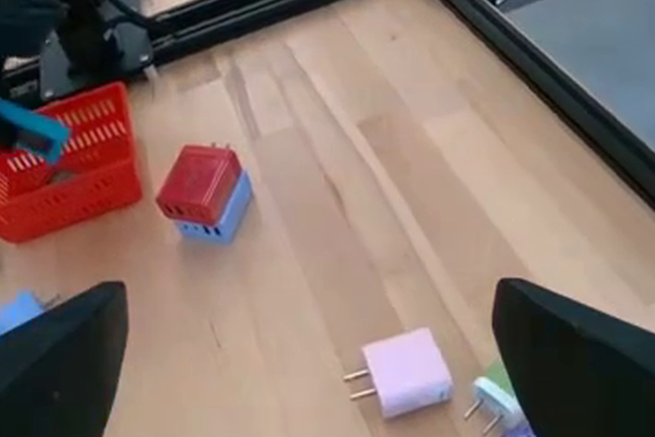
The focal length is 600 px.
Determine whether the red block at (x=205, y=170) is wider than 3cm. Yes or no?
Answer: Yes
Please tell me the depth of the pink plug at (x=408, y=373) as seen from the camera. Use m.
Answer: Around 0.348m
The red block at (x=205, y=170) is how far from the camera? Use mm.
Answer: Around 453mm
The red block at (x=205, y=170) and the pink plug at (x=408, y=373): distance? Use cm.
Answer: Around 20.8cm
